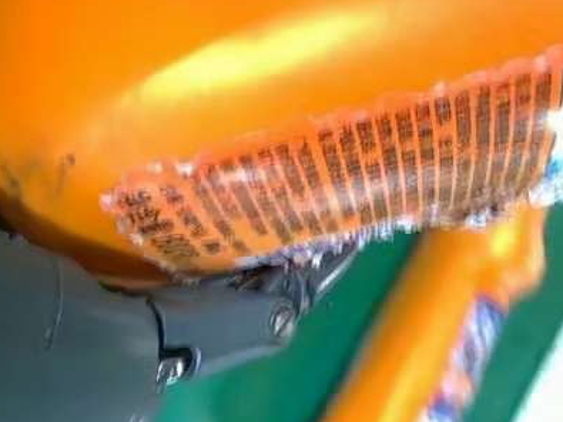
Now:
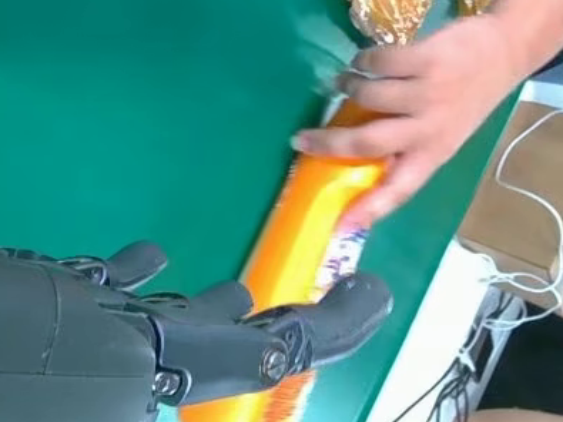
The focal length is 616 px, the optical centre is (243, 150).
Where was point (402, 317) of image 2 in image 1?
[508, 403]
